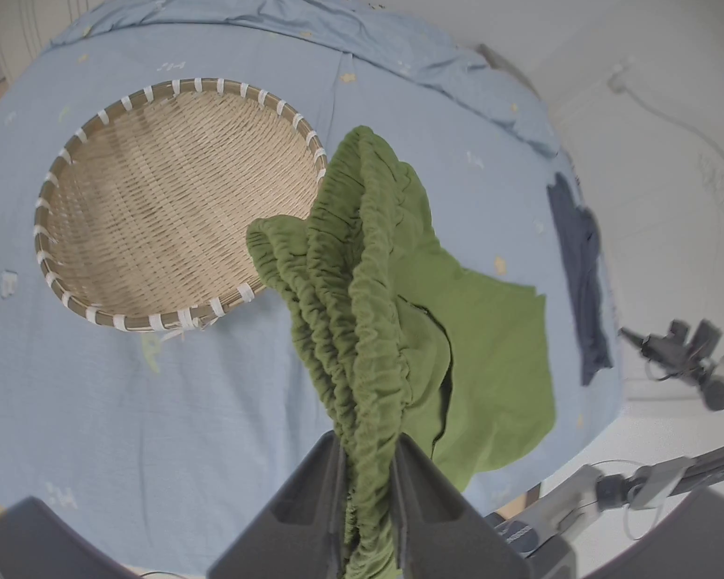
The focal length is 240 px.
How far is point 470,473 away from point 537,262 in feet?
1.441

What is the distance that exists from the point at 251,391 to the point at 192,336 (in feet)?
0.256

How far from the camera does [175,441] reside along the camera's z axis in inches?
6.69

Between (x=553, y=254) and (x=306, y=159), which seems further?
(x=553, y=254)

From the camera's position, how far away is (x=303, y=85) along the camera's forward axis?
1.105ft

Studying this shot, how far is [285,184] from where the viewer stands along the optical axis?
25.5cm

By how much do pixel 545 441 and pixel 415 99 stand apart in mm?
752

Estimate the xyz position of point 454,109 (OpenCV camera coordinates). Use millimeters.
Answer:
(225, -447, 501)

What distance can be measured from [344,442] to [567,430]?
613mm

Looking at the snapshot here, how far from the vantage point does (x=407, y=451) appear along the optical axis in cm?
6.8

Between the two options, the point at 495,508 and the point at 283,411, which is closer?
the point at 283,411

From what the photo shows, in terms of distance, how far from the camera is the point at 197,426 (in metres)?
0.183

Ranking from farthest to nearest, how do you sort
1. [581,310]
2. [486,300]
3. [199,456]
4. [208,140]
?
[581,310]
[486,300]
[208,140]
[199,456]

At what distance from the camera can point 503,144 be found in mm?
550

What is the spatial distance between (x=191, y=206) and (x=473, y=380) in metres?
0.405

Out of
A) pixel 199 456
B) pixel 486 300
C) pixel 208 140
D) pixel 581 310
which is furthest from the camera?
pixel 581 310

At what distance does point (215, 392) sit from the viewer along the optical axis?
0.198 meters

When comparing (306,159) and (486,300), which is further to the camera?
(486,300)

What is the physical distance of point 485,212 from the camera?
42.0cm

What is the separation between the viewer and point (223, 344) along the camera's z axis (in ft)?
0.697

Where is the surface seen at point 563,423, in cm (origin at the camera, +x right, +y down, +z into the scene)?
(43.3, 28.1, 37.8)

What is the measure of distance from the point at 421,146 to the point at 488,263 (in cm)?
24.1

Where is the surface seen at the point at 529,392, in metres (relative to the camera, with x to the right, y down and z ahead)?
(0.280, 0.168, 0.334)
